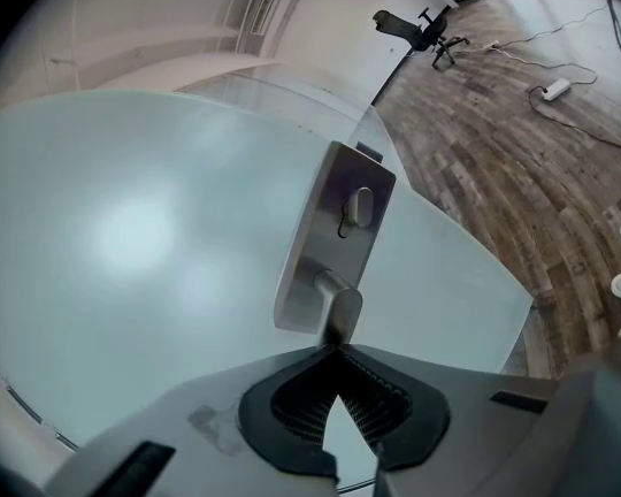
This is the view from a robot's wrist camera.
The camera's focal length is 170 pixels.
* **farther one between the spot at (475, 169) and the spot at (439, 168):** the spot at (439, 168)
* **range to the spot at (485, 237):** 735 millimetres
* **camera distance difference the spot at (449, 116) vs the spot at (480, 165):** 348 millimetres
* **deeper of the spot at (441, 200) and the spot at (466, 203):** the spot at (441, 200)
* **measured distance the spot at (449, 116) to the spot at (480, 165):** 824 millimetres
